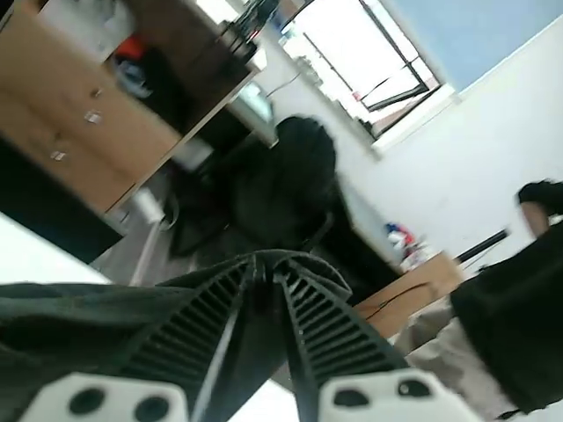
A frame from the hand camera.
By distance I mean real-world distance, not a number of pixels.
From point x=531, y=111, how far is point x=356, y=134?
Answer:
0.95 meters
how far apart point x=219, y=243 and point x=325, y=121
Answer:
0.91 meters
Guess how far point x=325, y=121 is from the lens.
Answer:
2.25 meters
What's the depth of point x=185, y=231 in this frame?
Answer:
1.94 meters
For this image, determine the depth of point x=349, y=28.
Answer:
2.04 meters
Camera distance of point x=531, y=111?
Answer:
2.17 meters
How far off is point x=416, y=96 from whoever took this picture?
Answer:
2.20 meters
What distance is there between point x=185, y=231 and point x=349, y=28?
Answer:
1.32 meters
